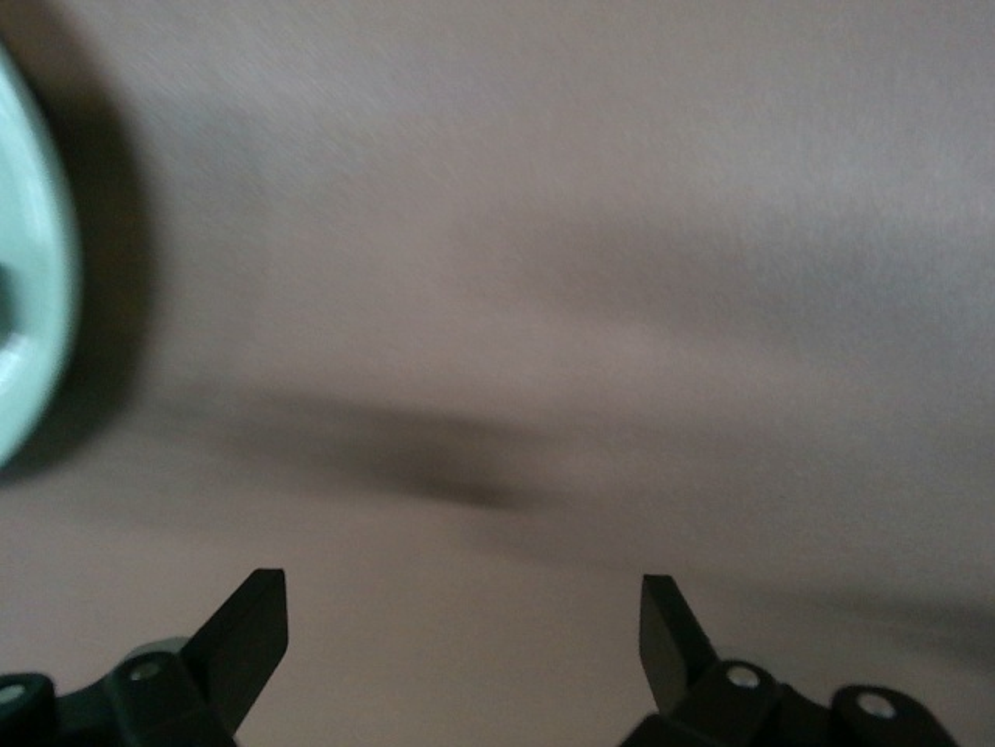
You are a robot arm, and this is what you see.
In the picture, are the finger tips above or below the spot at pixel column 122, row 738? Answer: Above.
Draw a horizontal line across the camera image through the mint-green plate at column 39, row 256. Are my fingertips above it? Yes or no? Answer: No.
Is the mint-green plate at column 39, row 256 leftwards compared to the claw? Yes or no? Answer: Yes.
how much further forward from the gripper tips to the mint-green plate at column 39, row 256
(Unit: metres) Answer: Around 0.019 m.
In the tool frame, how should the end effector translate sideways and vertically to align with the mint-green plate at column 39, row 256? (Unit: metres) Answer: 0.125 m to the left, then 0.097 m up.
